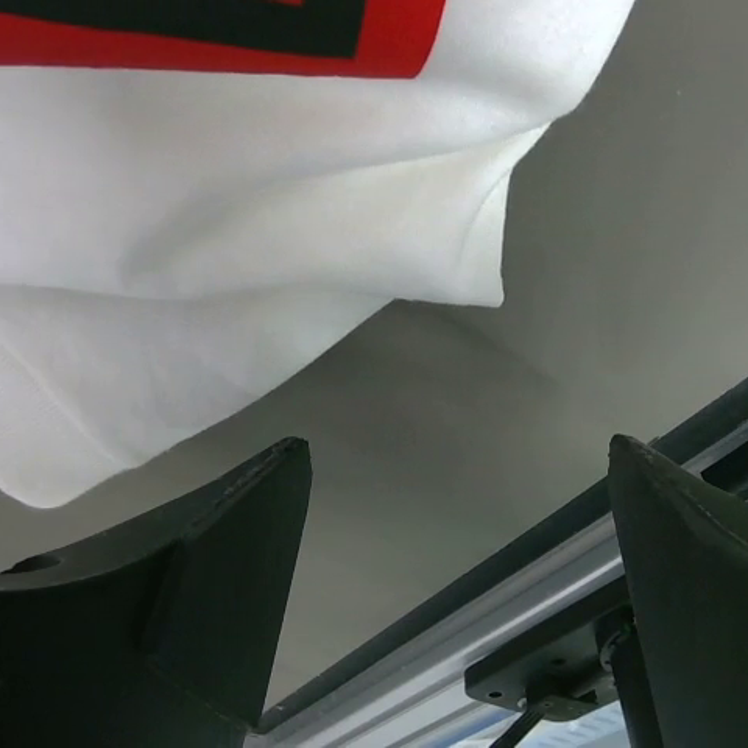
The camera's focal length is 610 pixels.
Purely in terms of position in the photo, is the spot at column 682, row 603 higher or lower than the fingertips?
lower
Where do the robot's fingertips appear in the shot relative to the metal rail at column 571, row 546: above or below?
above
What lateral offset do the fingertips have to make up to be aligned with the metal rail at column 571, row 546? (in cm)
right by 4.4 centimetres
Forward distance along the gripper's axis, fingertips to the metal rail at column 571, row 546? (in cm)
1.9 centimetres
